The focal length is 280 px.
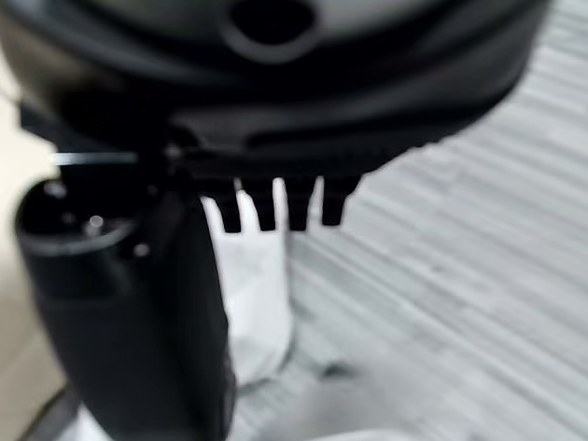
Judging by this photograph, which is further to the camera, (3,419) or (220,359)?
(3,419)

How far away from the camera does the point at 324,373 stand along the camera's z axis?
518 mm

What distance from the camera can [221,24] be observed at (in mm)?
40

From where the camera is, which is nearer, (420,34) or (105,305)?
(420,34)

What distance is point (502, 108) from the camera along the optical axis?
0.72 meters

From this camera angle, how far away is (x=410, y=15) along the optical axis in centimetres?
4.0

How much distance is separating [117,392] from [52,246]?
46mm

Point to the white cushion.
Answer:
(262, 296)

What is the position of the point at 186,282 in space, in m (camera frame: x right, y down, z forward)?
(-0.029, 0.017, 0.075)

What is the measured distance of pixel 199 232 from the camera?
79 mm

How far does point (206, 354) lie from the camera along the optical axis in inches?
3.33

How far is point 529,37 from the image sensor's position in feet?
0.17

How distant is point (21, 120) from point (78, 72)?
3.0 centimetres

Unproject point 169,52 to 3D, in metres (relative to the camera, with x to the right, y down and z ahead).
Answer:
(-0.019, -0.025, 0.043)

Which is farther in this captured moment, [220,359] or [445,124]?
[220,359]

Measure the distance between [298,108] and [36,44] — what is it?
1.62 inches

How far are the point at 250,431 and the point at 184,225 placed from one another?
0.57m

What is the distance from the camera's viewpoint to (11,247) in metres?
0.33
